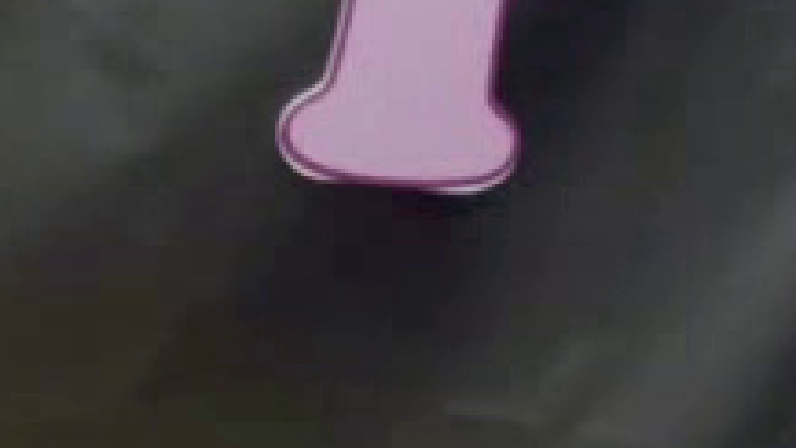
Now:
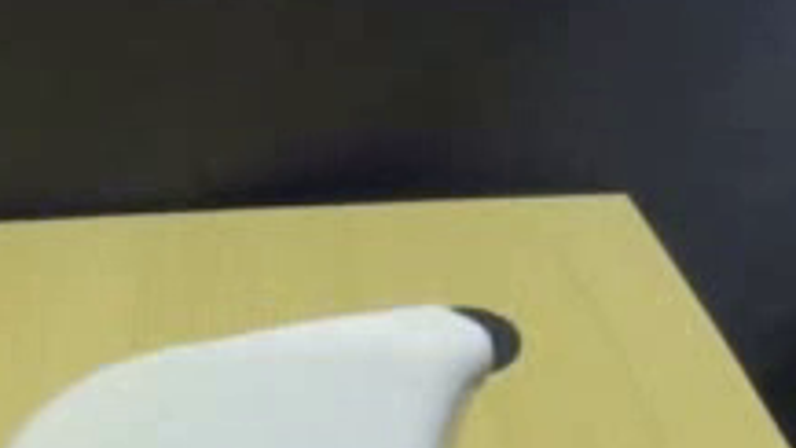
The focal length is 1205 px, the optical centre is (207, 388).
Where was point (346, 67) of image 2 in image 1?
out of view
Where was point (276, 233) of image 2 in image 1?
out of view
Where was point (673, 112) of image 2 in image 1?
out of view
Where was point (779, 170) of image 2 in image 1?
out of view
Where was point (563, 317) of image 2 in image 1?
out of view
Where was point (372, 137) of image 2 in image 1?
out of view
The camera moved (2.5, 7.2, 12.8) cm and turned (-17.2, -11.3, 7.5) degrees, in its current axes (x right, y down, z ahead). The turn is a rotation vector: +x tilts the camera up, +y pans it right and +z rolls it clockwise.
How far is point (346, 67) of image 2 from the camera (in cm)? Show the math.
In image 1: out of view, so can't triangulate
Estimated depth ~ 69.3 cm
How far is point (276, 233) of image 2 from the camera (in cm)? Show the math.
In image 1: out of view, so can't triangulate
Estimated depth ~ 73.4 cm
